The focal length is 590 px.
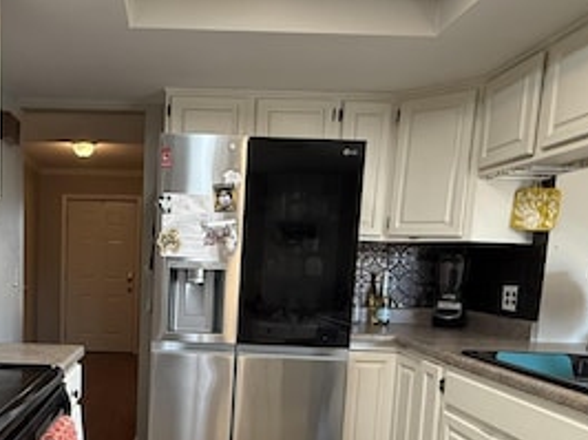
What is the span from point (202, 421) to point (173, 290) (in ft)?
2.02

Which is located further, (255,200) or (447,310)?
(447,310)

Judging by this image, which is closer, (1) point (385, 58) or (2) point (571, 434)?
(2) point (571, 434)

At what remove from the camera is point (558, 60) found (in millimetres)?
2664

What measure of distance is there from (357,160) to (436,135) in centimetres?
65

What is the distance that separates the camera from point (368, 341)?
115 inches

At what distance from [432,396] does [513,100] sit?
4.29ft

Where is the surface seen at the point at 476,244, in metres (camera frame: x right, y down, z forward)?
(0.90, 0.17, 3.40)

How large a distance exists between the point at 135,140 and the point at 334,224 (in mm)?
1814

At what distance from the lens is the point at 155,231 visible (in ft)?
9.43

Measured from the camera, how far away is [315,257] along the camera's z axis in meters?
2.77

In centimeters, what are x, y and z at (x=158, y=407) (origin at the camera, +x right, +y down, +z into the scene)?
(-62, 86, 254)

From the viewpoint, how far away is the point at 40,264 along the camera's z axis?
21.5ft

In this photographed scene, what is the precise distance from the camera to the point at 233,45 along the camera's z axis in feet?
8.69

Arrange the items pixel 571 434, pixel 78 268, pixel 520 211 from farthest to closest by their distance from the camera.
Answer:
pixel 78 268 → pixel 520 211 → pixel 571 434

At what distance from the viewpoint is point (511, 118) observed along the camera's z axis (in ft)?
9.59

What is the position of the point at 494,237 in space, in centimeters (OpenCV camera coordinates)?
(91, 12, 313)

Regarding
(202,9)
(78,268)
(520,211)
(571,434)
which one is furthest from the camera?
(78,268)

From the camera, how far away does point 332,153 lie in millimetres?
2783

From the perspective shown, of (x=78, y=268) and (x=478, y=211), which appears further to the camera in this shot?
(x=78, y=268)

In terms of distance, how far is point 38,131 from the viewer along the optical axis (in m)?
4.03

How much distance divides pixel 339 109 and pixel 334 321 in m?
1.16

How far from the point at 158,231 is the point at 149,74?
810mm
